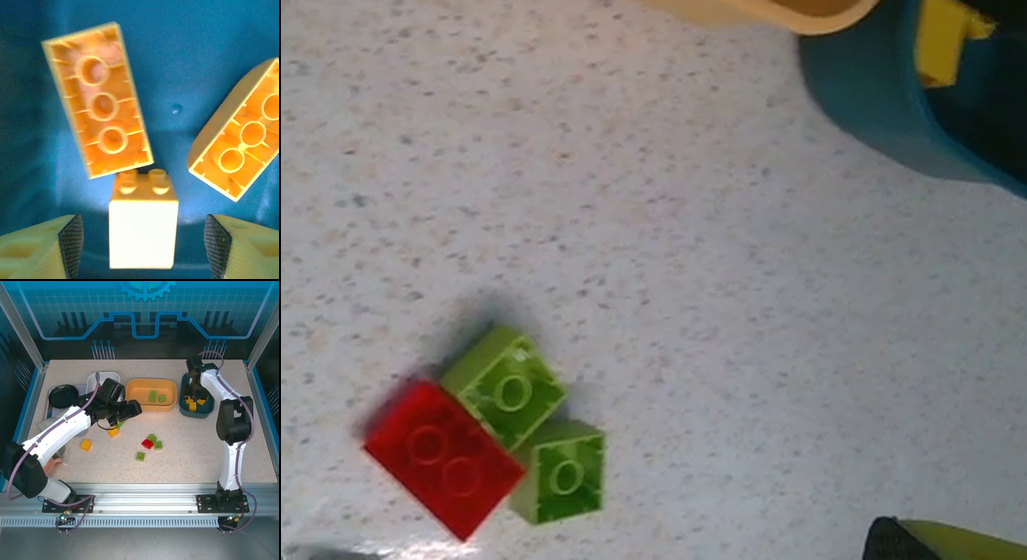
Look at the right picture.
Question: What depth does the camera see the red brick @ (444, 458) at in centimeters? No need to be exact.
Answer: 26 cm

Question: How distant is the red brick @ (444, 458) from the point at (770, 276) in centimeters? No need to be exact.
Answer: 18 cm

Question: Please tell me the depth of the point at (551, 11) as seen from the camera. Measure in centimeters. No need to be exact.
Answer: 28 cm

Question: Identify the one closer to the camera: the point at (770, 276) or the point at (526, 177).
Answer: the point at (526, 177)

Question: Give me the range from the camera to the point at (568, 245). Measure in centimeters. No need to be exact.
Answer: 30 cm

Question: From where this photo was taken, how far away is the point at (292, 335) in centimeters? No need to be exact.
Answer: 24 cm

